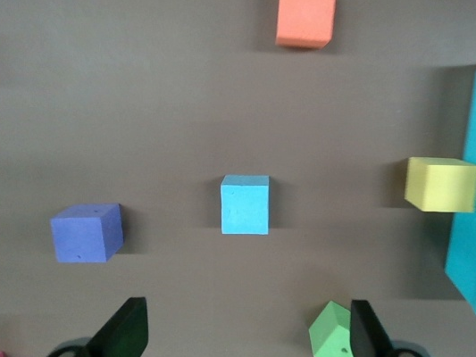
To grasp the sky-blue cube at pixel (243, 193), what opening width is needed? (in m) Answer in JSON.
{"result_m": 0.057}
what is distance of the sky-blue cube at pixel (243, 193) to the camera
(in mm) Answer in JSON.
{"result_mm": 420}
